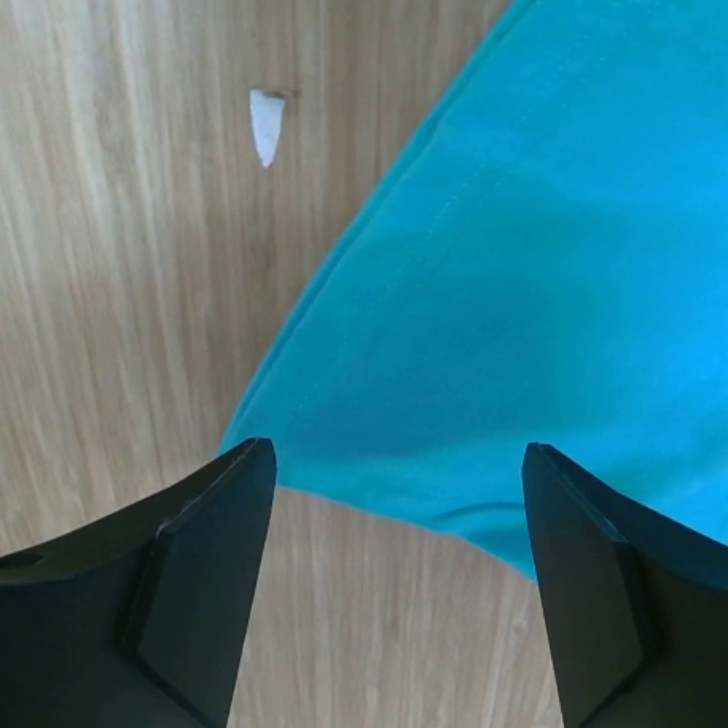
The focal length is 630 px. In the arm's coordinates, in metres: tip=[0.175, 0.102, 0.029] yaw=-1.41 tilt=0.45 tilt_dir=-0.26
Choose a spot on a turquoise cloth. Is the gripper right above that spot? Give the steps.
Turquoise cloth: at (631, 258)
Where the gripper would land: (380, 414)
Gap right in the picture ~ 0.063 m
Gap up in the picture ~ 0.040 m
Picture right, in the arm's axes = (cos(yaw), sin(yaw)) = (cos(-1.41), sin(-1.41)) = (0.160, -0.987)
Picture up, in the arm's axes = (-sin(yaw), cos(yaw)) = (0.987, 0.160)
Move = gap right * picture right + gap up * picture up = 0.063 * (0.160, -0.987) + 0.040 * (0.987, 0.160) = (0.050, -0.056) m
New position = tip + move = (0.175, 0.102) + (0.050, -0.056) = (0.225, 0.046) m
Distance to move = sqrt(0.050**2 + (-0.056)**2) = 0.075 m
Lined up (within 0.02 m)? 0.075 >= 0.02, so no
